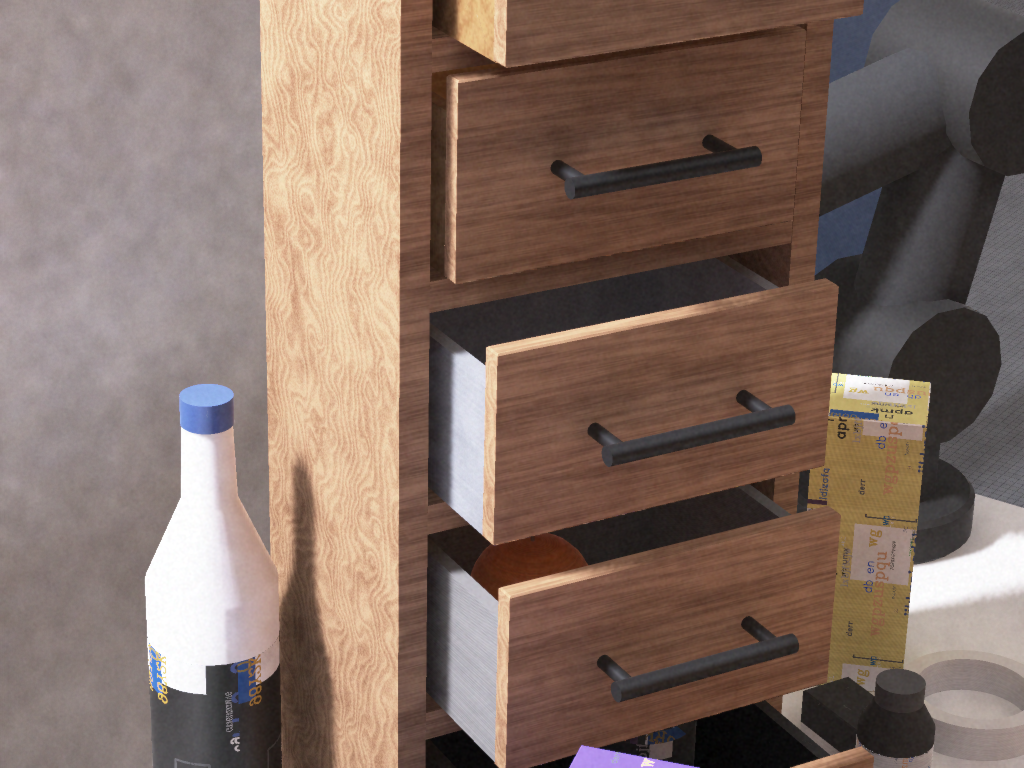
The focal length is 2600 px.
Q1. Is the box located at [872, 517] nearer than 1 metre to the camera or not? True or false?
A1. False

Q2. Tell me the distance from the viewpoint to the bottle located at [897, 722].
A2. 1.57 metres

Q3. need distance the box located at [872, 517] to the bottle located at [897, 722]
A3. 0.17 metres

Q4. I'd like to know the distance between pixel [520, 262] and pixel [871, 628].
A4. 0.51 metres

Q5. Tell me the distance from the viewpoint to pixel [97, 154].
A5. 1.82 metres

Q6. camera to pixel [520, 262] distance pls
A6. 1.34 metres

